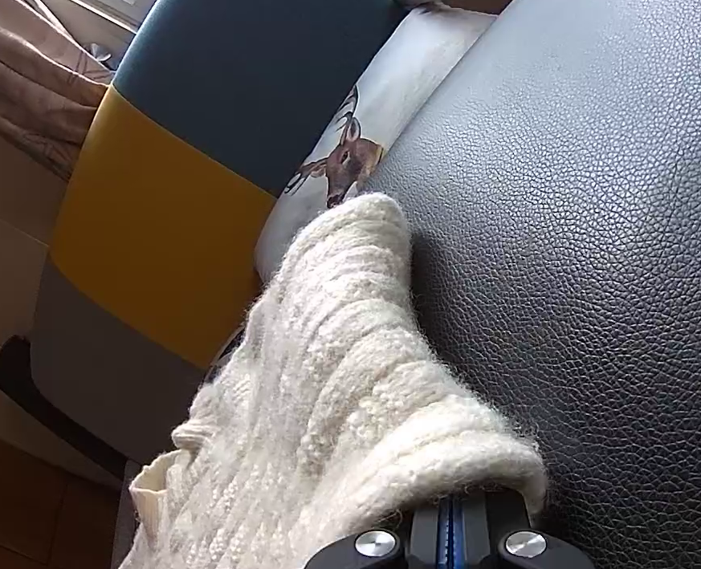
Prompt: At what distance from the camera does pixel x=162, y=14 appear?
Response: About 72.9 cm.

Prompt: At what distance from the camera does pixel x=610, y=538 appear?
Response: About 8.1 cm.

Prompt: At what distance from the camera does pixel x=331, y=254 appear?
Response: About 17.3 cm.

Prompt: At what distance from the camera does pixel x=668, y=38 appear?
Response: About 11.9 cm.

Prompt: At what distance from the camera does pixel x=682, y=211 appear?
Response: About 9.5 cm.

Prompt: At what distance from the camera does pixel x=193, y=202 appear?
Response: About 83.4 cm.

